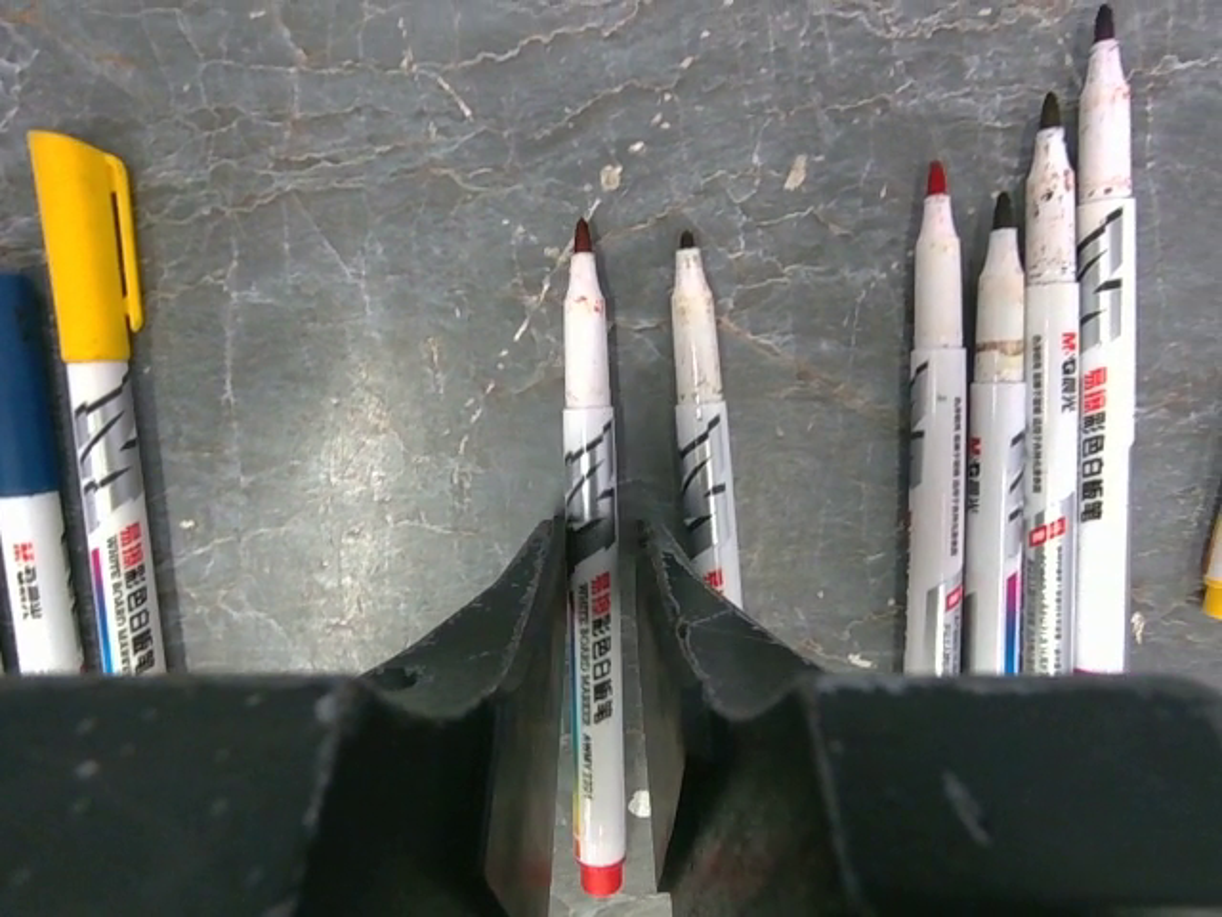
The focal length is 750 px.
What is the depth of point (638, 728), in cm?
15.8
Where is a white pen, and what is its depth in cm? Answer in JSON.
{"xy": [940, 362], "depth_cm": 14.2}
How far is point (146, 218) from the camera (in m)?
0.146
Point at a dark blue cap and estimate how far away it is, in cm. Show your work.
Pixel: (27, 440)
Edges: (29, 281), (29, 493)
Size in pixels = 493 - 281 = 212 px
Actual size: about 4.1 cm
Depth = focal length * actual size / size in pixels = 750 * 4.1 / 212 = 14.5 cm
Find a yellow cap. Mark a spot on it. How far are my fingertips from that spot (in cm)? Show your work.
Where the fingertips would meet: at (601, 545), depth: about 14.9 cm
Yellow cap: at (83, 186), depth: about 13.6 cm
Forward = object depth - fingertip depth = 13.6 - 14.9 = -1.3 cm
Right of the fingertips: about -9.5 cm
Down from the fingertips: about -6.7 cm
Distance = sqrt(forward^2 + right^2 + down^2) = sqrt((-1.3)^2 + (-9.5)^2 + (-6.7)^2) = 11.7 cm
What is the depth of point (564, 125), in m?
0.145
